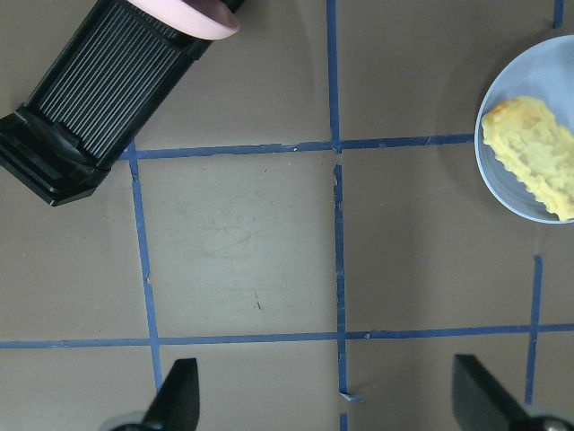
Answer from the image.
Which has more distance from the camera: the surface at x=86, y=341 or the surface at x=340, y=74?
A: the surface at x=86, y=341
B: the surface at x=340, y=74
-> A
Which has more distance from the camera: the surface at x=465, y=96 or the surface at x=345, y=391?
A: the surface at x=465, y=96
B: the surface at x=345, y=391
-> B
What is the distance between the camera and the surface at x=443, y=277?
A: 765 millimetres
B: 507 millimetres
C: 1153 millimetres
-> B
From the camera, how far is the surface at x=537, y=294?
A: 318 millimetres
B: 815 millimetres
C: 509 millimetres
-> C
